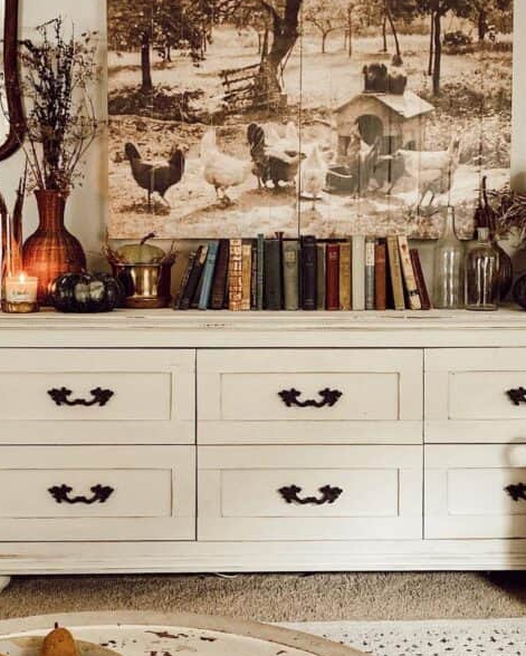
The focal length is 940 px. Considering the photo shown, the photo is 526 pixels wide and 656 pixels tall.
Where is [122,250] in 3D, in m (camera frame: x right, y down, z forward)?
(-0.45, -0.25, 3.03)

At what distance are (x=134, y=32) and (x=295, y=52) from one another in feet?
1.79

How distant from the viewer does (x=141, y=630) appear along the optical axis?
52.7 inches

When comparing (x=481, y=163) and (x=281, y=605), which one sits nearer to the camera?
(x=281, y=605)

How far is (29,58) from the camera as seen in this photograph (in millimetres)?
3161

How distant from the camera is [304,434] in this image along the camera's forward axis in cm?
276

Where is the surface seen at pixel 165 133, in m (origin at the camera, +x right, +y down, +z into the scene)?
(-0.33, -0.66, 3.19)

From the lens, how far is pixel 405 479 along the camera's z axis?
278 cm

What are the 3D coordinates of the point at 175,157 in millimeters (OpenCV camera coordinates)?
(-296, -578, 3193)

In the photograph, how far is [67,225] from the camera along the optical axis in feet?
10.7

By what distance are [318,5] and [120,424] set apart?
1.56m

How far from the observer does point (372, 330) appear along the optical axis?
9.00 feet

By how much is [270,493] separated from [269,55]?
1.46 metres

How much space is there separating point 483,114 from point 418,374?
101cm

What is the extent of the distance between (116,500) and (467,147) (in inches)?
64.8

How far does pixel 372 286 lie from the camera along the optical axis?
3052mm

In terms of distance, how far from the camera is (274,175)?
3210 mm

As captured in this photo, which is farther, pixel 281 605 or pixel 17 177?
pixel 17 177

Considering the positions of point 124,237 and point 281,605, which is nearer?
point 281,605

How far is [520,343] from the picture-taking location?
277cm

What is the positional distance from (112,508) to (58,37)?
5.19 ft
